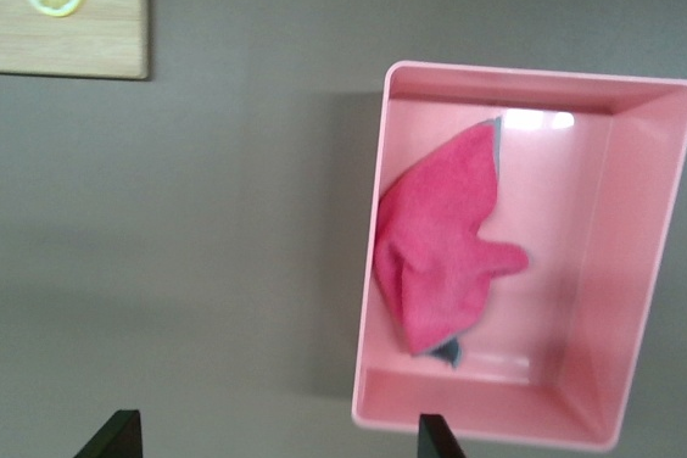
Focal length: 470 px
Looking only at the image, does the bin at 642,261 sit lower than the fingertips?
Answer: no
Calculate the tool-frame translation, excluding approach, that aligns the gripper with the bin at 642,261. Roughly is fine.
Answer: right: 295 mm / up: 24 mm
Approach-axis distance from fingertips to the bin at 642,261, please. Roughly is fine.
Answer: around 240 mm
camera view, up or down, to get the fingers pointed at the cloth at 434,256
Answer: up
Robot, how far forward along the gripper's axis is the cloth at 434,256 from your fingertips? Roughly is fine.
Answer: around 307 mm
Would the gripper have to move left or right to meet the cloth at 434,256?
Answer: right
